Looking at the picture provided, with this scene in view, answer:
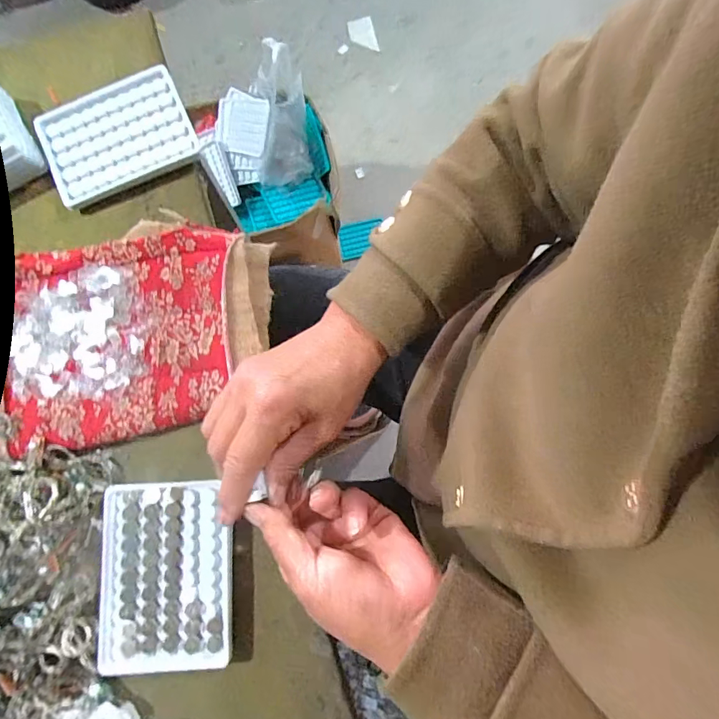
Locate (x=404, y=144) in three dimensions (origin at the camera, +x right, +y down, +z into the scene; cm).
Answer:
(12.1, -58.4, 119.2)

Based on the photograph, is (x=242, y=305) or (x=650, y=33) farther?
(x=242, y=305)

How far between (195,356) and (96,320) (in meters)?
0.087

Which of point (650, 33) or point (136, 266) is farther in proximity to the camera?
point (136, 266)

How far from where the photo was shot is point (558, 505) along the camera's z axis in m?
0.208

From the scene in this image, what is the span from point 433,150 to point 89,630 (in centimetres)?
127.0

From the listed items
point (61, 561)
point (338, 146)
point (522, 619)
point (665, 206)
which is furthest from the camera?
point (338, 146)

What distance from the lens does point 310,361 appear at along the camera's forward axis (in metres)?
0.268

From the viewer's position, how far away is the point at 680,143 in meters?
0.147

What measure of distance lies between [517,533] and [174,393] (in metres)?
0.269

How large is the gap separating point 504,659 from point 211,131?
0.957 m

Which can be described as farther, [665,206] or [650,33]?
[650,33]

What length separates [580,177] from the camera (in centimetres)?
24.7

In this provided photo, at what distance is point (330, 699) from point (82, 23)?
6.112 feet

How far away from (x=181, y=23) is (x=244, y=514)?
1549mm

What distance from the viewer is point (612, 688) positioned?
194 mm

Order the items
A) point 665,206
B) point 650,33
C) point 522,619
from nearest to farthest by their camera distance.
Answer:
point 665,206
point 650,33
point 522,619

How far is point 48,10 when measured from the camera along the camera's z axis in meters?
1.315

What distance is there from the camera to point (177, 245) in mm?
365

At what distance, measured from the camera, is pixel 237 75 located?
4.164 feet

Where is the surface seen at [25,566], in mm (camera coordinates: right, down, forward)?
(-243, 151, 319)

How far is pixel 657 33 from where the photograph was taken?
19.0 cm

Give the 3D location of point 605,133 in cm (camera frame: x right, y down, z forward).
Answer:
(12.6, -11.5, 22.4)
